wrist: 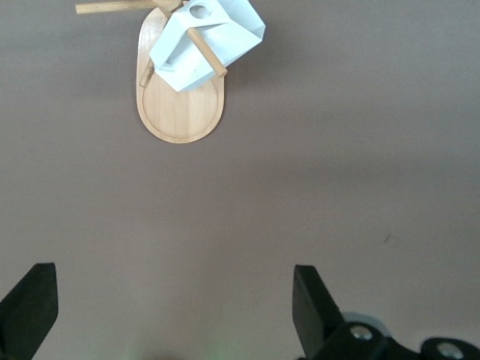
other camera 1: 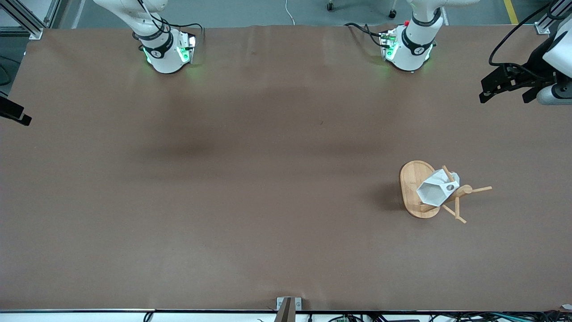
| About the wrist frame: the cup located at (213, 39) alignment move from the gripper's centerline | right by 22 millimeters, up by 135 millimeters |
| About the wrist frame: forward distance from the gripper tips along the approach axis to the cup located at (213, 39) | 233 millimeters |
